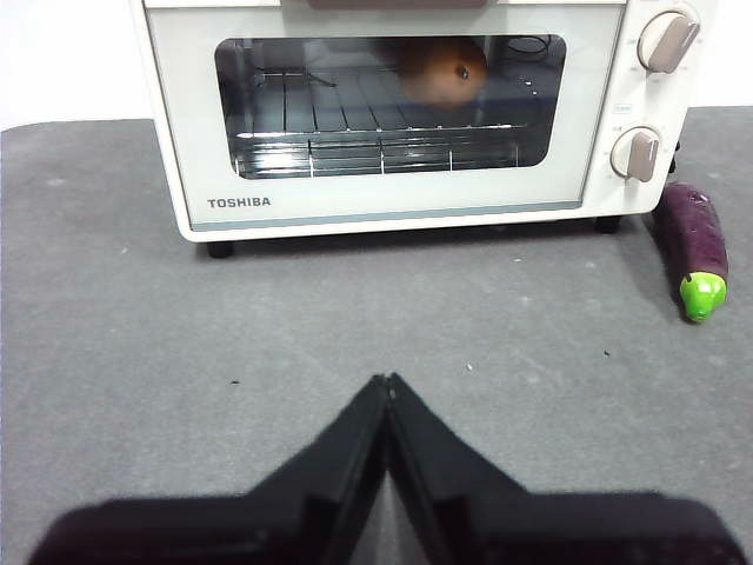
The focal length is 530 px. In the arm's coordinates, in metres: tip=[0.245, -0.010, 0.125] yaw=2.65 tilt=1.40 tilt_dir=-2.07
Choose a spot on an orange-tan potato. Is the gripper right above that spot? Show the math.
Orange-tan potato: at (442, 71)
Spot straight below the gripper: below the image
Gap right in the image ≈ 0.036 m
Gap up in the image ≈ 0.272 m
Image right, in the arm's axes = (cos(yaw), sin(yaw)) = (cos(2.65), sin(2.65)) = (-0.882, 0.472)
Image up, in the arm's axes = (-sin(yaw), cos(yaw)) = (-0.472, -0.882)
Move = gap right × image right + gap up × image up = 0.036 × (-0.882, 0.472) + 0.272 × (-0.472, -0.882) = (-0.160, -0.223) m
Target = tip + move = (0.245, -0.010) + (-0.160, -0.223) = (0.085, -0.233) m
Distance to move = √((-0.160)² + (-0.223)²) = 0.274 m
Lined up (within 0.02 m)? 0.274 ≥ 0.02, so no
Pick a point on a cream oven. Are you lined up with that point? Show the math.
Cream oven: at (399, 205)
Spot straight below the gripper: below the image
Gap right in the image ≈ 0.011 m
Gap up in the image ≈ 0.272 m
Image right, in the arm's axes = (cos(yaw), sin(yaw)) = (cos(2.65), sin(2.65)) = (-0.882, 0.472)
Image up, in the arm's axes = (-sin(yaw), cos(yaw)) = (-0.472, -0.882)
Move = gap right × image right + gap up × image up = 0.011 × (-0.882, 0.472) + 0.272 × (-0.472, -0.882) = (-0.138, -0.235) m
Target = tip + move = (0.245, -0.010) + (-0.138, -0.235) = (0.107, -0.245) m
Distance to move = √((-0.138)² + (-0.235)²) = 0.273 m
Lined up (within 0.02 m)? 0.273 ≥ 0.02, so no
